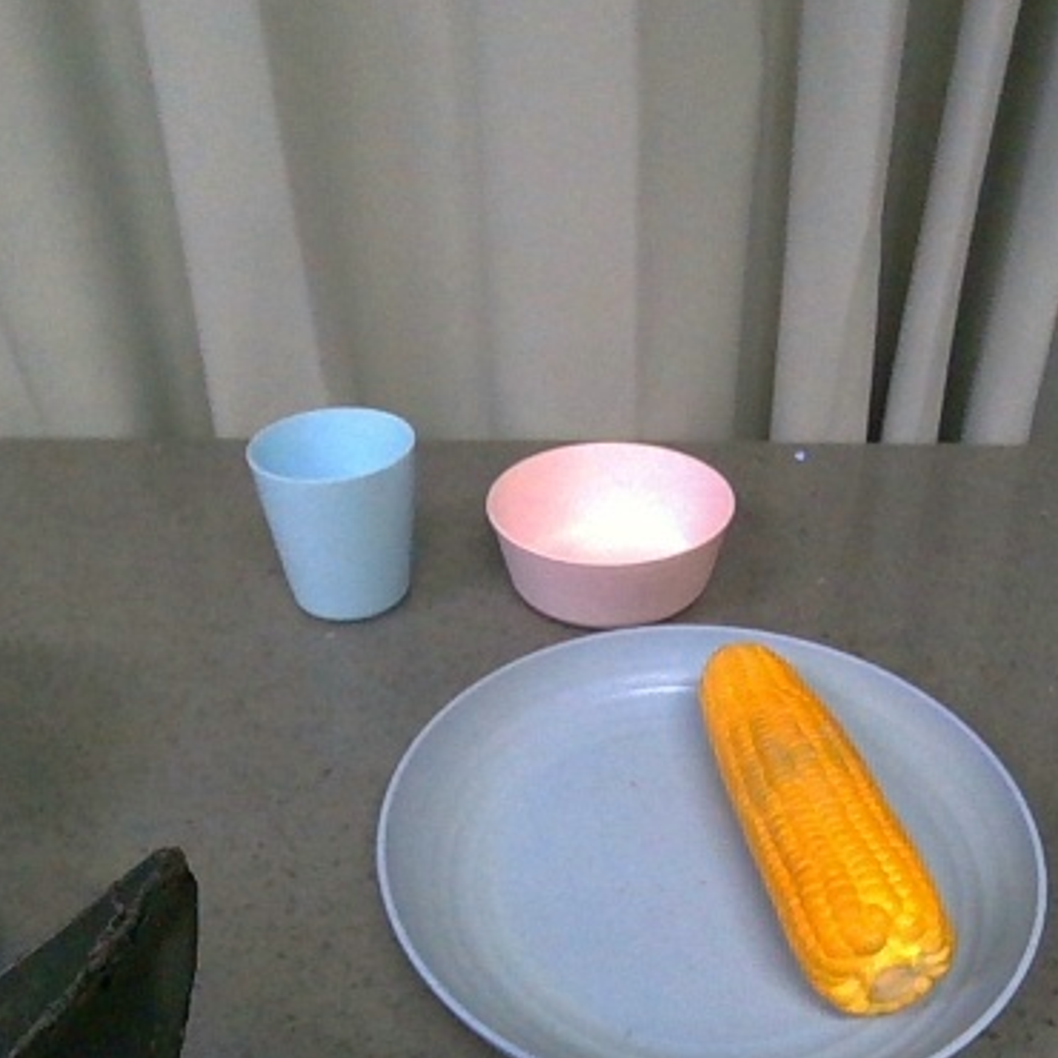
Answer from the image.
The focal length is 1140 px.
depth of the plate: 398mm.
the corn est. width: 46mm.
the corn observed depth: 340mm.
